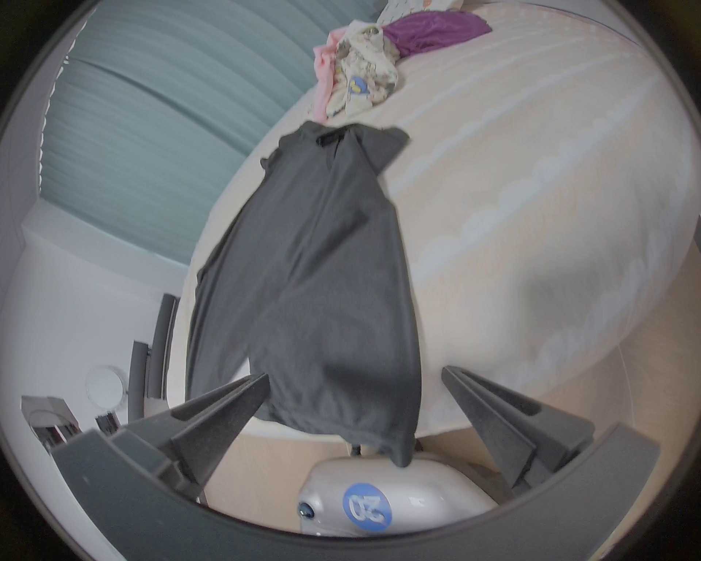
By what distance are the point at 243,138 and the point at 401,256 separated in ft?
5.865

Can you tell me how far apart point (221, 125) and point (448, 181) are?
1.811m

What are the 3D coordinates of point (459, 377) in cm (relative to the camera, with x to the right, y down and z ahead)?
(4.7, 4.2, 7.0)

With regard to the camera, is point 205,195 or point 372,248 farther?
point 205,195

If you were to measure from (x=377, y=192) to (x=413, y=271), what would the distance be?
0.241 feet

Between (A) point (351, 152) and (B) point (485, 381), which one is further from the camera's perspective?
(A) point (351, 152)

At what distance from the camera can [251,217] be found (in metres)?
0.333

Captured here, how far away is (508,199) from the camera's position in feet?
0.269

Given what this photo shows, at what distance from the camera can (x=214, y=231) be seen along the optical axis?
0.674 m

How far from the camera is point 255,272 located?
23.7cm

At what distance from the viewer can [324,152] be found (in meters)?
0.230

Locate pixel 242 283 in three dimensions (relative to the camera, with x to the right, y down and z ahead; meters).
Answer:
(-0.158, 0.003, 0.255)

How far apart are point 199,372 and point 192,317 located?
199mm

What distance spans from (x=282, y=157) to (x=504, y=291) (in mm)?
439

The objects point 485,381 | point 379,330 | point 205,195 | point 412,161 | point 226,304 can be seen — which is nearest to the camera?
point 485,381

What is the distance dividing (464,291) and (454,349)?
0.029m

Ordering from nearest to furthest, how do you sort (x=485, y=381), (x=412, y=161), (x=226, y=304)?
(x=485, y=381) < (x=412, y=161) < (x=226, y=304)

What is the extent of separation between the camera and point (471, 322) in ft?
0.262

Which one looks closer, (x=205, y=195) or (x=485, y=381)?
(x=485, y=381)

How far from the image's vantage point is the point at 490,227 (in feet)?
0.282

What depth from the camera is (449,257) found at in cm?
9.6

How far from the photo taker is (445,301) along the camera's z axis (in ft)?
0.298

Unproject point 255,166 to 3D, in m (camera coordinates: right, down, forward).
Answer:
(-0.360, -0.434, 0.606)
